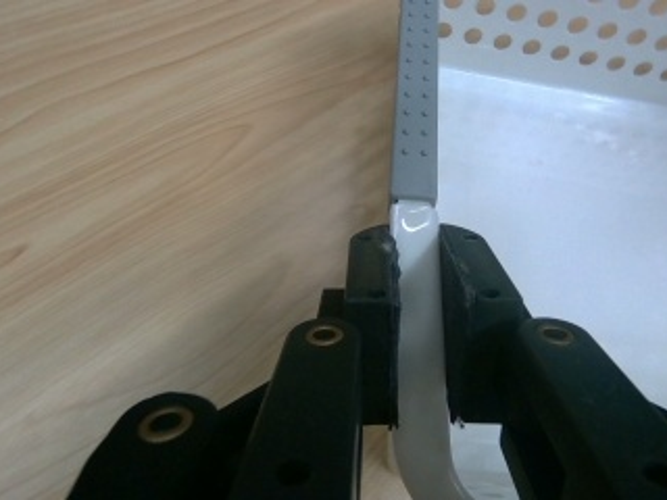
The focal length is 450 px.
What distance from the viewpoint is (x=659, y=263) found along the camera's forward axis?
192 millimetres

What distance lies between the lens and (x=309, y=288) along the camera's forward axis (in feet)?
0.577

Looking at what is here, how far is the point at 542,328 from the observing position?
7.0 centimetres

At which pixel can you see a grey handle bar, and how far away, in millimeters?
(415, 98), 126 millimeters

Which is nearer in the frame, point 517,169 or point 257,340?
point 257,340

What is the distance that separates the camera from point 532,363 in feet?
0.211

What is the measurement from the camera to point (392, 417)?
0.270 feet

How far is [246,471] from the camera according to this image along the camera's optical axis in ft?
0.163

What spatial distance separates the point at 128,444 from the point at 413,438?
5.1cm

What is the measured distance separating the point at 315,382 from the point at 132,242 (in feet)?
0.454

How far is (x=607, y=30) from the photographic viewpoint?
0.198 metres

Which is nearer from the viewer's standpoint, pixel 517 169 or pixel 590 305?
pixel 590 305

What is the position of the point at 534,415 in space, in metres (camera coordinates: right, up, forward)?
(0.030, -0.024, 0.064)

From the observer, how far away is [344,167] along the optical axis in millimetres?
200

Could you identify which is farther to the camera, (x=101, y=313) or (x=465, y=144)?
(x=465, y=144)

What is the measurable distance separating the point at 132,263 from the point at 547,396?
0.513 ft

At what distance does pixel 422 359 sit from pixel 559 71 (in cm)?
19.9

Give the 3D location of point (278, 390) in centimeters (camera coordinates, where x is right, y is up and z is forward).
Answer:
(-0.7, -1.9, 6.2)
